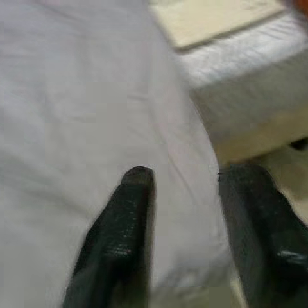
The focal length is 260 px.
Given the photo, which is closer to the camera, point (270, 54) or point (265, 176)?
point (265, 176)

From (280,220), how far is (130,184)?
0.042 m

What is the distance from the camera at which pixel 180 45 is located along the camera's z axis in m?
0.413

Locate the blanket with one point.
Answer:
(59, 115)

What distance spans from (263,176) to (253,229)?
0.068 ft

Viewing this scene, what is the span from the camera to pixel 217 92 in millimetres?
428

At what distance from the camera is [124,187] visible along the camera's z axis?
78 mm

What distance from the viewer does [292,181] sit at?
776mm

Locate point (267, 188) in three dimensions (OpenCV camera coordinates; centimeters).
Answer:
(3.2, 1.0, 7.1)

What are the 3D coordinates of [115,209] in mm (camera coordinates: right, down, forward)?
(-10, 15, 69)

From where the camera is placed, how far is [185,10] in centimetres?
45.1

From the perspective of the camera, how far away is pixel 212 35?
41.3 cm

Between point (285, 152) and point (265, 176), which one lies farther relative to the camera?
point (285, 152)

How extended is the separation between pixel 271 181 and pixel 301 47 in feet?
1.463

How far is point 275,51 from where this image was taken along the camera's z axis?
0.409m

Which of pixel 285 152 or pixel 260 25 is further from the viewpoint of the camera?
pixel 285 152

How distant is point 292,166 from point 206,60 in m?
0.562

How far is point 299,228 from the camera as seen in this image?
59 millimetres
